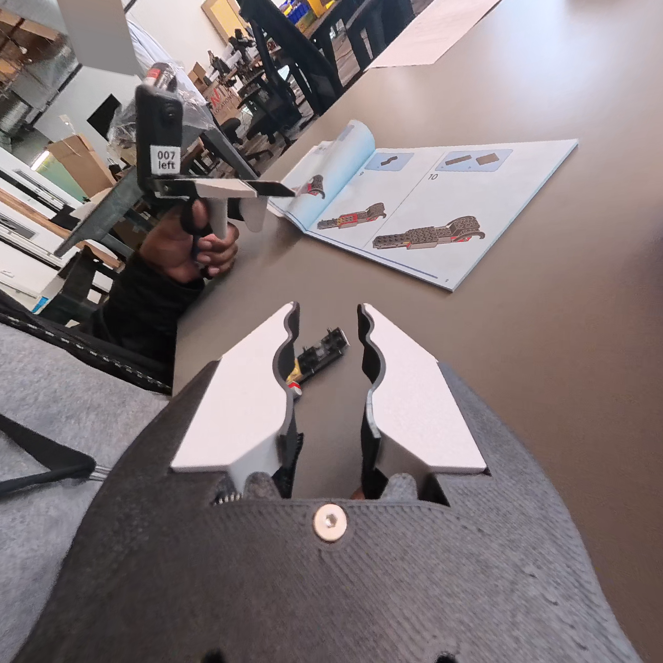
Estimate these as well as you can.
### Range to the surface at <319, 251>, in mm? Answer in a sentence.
The surface at <319, 251> lies at roughly 285 mm from the camera.

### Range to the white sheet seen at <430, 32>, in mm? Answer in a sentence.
The white sheet seen at <430, 32> lies at roughly 403 mm from the camera.

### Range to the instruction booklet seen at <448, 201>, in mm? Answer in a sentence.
The instruction booklet seen at <448, 201> lies at roughly 215 mm from the camera.

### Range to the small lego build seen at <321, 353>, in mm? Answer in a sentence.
The small lego build seen at <321, 353> lies at roughly 197 mm from the camera.

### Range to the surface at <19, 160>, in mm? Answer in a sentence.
The surface at <19, 160> lies at roughly 4600 mm from the camera.

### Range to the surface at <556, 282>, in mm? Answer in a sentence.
The surface at <556, 282> lies at roughly 145 mm from the camera.

